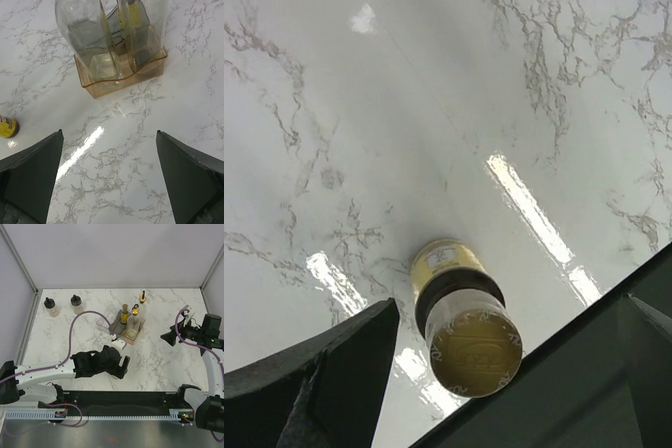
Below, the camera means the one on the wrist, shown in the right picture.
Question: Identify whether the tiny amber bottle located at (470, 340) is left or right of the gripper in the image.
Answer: Left

